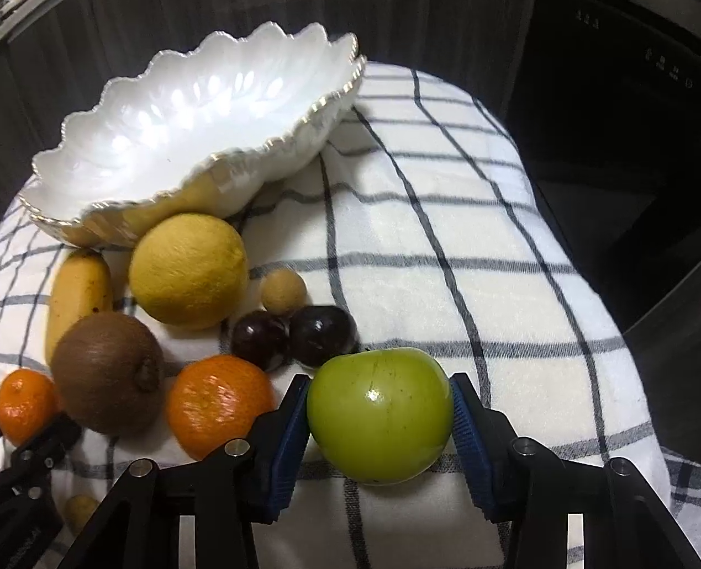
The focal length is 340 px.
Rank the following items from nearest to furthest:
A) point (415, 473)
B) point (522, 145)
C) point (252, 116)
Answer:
point (415, 473) < point (252, 116) < point (522, 145)

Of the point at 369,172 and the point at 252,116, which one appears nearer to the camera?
the point at 369,172

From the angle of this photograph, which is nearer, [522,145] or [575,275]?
[575,275]

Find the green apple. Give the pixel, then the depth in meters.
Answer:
[380, 429], 0.088 meters

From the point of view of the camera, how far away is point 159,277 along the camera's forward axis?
13.0 cm

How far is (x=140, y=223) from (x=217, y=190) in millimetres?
43

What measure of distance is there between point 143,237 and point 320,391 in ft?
0.409

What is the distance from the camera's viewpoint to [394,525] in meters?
0.110

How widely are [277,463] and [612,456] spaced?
0.153m

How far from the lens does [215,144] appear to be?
252 mm

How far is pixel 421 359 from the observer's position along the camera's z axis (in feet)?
0.334

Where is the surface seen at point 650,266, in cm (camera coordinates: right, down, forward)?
(44.8, -3.1, 36.4)

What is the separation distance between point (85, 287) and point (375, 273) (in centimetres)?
16.5

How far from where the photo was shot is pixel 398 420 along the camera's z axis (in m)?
0.089

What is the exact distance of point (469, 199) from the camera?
8.20 inches

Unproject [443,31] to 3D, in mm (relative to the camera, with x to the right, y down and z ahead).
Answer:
(190, -561, 576)

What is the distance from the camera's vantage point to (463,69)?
654 millimetres

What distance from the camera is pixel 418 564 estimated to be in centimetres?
9.9
